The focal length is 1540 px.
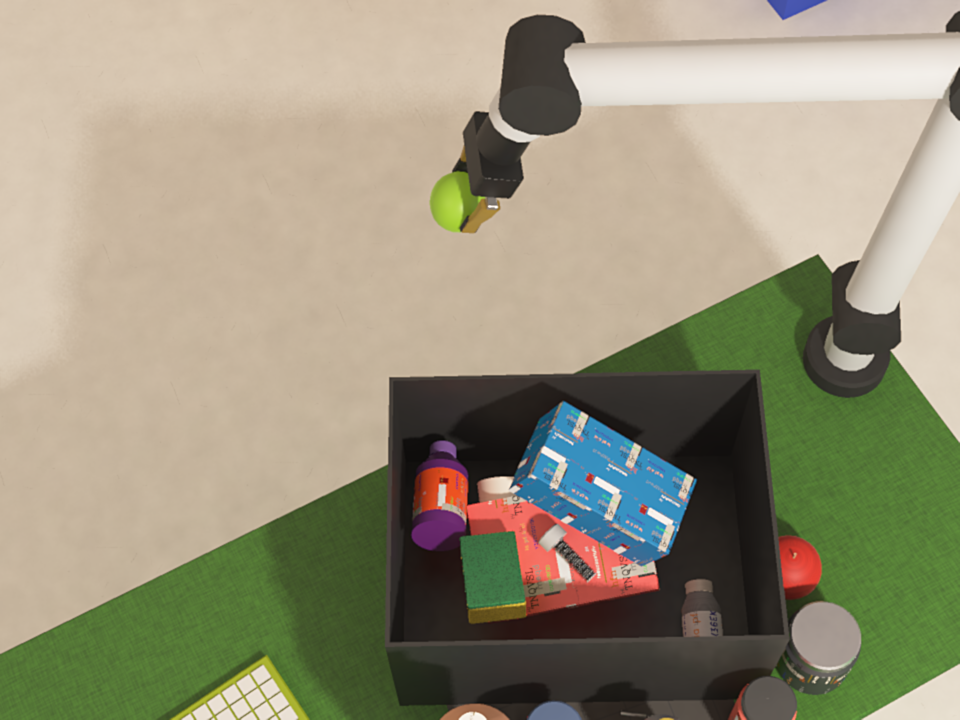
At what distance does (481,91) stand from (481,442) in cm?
127.6

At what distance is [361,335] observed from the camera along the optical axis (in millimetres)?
2691

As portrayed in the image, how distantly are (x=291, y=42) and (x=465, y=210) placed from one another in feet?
4.841

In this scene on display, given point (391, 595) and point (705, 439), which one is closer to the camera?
point (391, 595)

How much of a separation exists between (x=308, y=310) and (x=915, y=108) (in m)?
1.197

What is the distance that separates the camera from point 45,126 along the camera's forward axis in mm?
2914

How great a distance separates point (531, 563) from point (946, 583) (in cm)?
49.0

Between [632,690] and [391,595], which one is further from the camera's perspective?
[632,690]

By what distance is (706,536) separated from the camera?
180.5 centimetres

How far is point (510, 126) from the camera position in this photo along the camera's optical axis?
1474mm

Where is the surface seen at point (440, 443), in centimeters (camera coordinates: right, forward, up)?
(-4.5, 175.9, -9.5)

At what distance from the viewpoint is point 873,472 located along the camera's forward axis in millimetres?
1842

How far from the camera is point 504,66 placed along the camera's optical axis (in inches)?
57.48

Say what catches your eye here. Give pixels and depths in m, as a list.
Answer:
- jar (819, 648): 1.647 m
- box (603, 485): 1.601 m

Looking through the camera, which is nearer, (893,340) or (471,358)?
(893,340)

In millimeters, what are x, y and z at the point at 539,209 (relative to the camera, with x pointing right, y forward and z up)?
(108, 2805, 274)

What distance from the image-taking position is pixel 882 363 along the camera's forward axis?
1870 mm

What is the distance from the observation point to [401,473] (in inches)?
69.76
